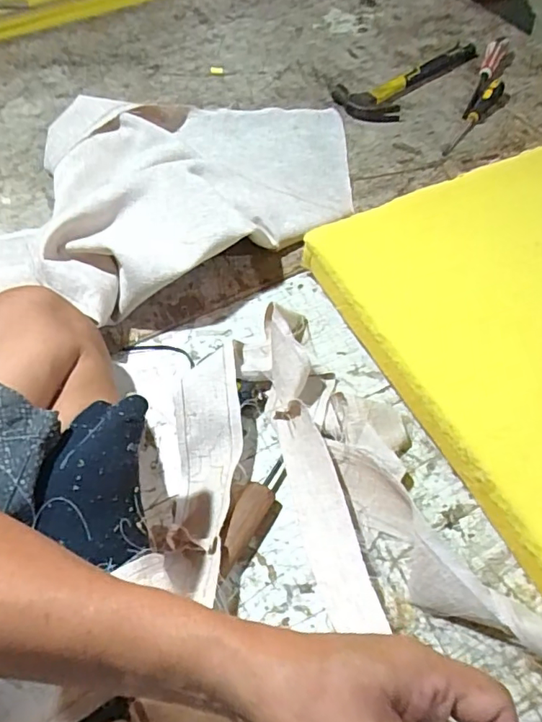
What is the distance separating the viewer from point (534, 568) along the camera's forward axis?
17.69 inches

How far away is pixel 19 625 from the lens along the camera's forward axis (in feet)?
0.88

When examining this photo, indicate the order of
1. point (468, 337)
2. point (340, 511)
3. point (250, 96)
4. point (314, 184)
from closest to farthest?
point (340, 511), point (468, 337), point (314, 184), point (250, 96)

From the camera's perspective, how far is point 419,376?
0.52 metres

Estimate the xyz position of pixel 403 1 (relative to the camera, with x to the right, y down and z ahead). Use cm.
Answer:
(25.5, -69.2, 100.0)

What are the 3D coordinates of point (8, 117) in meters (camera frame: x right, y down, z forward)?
(-0.463, -0.429, 0.916)

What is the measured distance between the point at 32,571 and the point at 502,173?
683 mm

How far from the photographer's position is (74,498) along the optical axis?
0.40 m

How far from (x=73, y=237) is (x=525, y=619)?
0.62 meters

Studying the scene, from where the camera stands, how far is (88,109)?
0.78 meters

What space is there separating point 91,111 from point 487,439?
0.72 m

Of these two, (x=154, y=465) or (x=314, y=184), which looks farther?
(x=314, y=184)

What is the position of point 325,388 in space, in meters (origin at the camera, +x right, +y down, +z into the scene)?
(0.062, 0.031, 0.596)

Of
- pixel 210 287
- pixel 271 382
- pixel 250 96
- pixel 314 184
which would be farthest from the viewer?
pixel 250 96

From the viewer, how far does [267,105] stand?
871 mm

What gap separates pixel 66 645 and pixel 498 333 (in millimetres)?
470

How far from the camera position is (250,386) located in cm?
57.6

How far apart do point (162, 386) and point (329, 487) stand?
0.800 ft

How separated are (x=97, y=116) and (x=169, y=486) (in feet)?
1.89

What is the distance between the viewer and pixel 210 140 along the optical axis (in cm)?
82.8

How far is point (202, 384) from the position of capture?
22.06 inches

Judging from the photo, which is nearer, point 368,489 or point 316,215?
point 368,489

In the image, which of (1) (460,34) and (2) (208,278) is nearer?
(2) (208,278)
